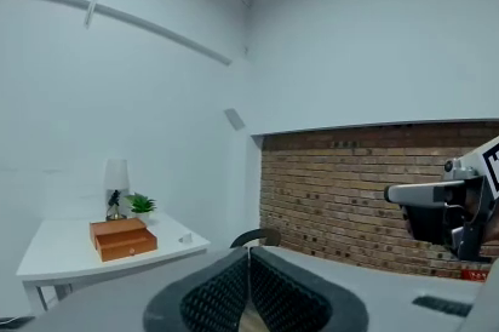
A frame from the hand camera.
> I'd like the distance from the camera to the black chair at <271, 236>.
Roughly 51.6 in
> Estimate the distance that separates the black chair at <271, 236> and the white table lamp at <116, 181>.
Roughly 44.0 in
